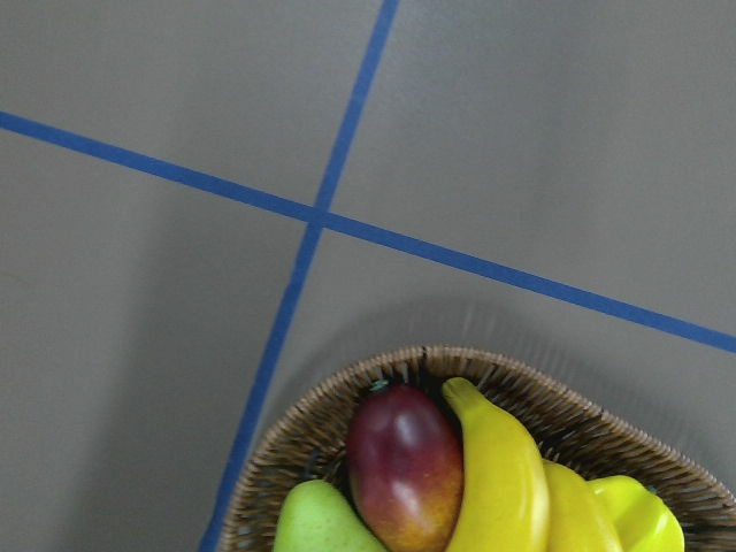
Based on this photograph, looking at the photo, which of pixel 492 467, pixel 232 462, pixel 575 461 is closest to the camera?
pixel 492 467

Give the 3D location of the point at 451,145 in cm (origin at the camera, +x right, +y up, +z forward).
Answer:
(5.1, 7.9, 32.6)

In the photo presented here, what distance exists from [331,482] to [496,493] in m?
0.092

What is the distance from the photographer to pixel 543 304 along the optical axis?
1.052 ft

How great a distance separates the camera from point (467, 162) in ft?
1.066

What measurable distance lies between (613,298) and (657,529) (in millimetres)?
130

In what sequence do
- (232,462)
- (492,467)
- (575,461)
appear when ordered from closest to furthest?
(492,467) < (575,461) < (232,462)

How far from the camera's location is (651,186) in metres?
0.326

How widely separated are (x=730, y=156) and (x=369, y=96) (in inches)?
8.94

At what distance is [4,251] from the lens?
1.042 ft

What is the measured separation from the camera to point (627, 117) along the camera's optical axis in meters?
0.328

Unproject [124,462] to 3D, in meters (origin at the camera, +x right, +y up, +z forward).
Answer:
(-0.143, -0.111, 0.311)

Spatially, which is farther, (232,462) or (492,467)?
(232,462)

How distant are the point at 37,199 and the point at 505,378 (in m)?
0.293

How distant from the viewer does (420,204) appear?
323 mm

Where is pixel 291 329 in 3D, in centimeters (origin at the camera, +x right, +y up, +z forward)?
(-4.6, -3.3, 31.8)

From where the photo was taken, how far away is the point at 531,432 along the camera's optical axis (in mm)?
285

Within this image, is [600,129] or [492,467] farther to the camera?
[600,129]

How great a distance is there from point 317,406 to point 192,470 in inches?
3.89

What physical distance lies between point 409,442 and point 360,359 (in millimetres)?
79

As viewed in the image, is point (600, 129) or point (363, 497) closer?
point (363, 497)

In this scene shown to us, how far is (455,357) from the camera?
27.5 cm

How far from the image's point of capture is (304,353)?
317 mm
